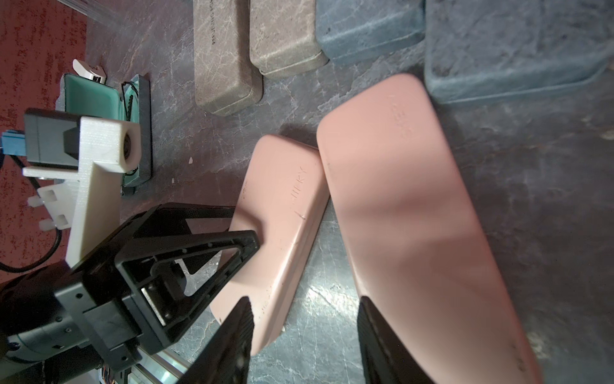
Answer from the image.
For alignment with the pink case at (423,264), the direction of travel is right.
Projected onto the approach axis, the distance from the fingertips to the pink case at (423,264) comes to 0.8 in.
